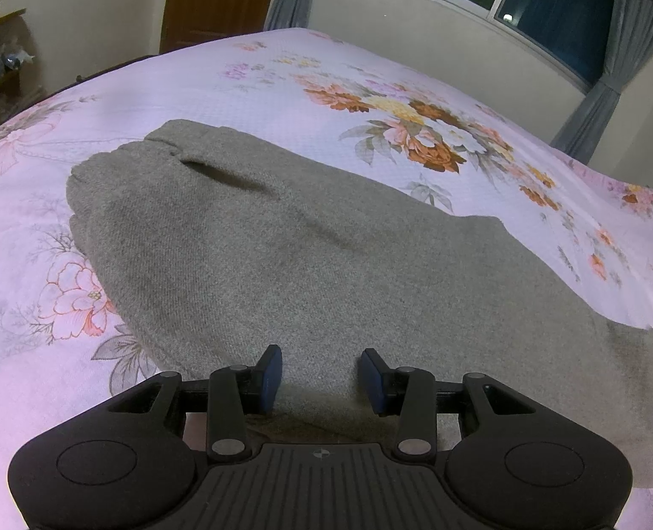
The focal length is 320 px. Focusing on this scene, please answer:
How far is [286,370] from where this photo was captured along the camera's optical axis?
0.143 meters

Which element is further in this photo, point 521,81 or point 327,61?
point 521,81

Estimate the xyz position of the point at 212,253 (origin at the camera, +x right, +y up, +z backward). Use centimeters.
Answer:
(-6.1, 0.7, -16.3)

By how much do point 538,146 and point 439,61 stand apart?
39.19 inches

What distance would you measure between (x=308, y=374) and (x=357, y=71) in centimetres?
71.4

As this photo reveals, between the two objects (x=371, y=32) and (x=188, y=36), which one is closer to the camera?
(x=371, y=32)

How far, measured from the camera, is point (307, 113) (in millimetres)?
377

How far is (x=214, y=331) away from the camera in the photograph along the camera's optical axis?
0.142m

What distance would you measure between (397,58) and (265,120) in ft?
5.324

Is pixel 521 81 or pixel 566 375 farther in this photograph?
pixel 521 81

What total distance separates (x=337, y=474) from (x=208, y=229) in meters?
0.150

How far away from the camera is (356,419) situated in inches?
5.35

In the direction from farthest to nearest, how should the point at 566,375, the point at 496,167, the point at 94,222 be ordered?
the point at 496,167 → the point at 566,375 → the point at 94,222

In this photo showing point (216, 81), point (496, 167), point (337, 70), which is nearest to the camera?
point (216, 81)

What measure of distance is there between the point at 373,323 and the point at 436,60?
6.058 feet

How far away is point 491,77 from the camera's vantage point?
1.414 m

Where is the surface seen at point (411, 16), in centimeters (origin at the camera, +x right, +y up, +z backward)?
(47.6, 139.2, -132.3)

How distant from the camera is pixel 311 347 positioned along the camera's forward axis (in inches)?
6.22

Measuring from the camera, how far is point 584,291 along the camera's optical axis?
319 mm

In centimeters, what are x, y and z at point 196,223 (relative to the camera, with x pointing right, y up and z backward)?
(-7.3, 2.4, -16.7)

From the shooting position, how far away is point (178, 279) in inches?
5.70

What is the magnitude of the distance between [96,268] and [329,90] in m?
0.466

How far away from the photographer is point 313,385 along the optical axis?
14.3cm
